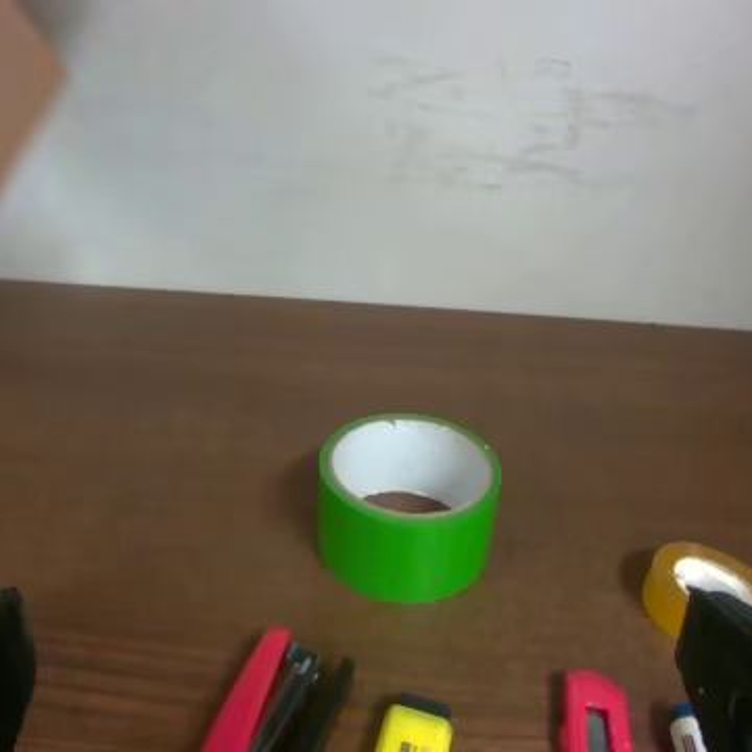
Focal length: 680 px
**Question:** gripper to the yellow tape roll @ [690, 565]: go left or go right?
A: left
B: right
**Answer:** B

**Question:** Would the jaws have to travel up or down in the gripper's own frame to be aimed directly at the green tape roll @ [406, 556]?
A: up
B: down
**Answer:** B

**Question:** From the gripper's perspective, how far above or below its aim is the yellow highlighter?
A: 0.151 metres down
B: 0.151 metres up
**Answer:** A

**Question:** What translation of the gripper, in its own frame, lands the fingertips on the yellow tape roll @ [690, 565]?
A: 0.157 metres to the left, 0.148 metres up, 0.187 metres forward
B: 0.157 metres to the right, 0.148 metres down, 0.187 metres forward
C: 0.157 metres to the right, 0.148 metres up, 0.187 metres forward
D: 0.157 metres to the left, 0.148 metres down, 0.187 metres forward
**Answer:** B

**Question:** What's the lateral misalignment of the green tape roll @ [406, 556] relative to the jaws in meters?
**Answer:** 0.019 metres to the right

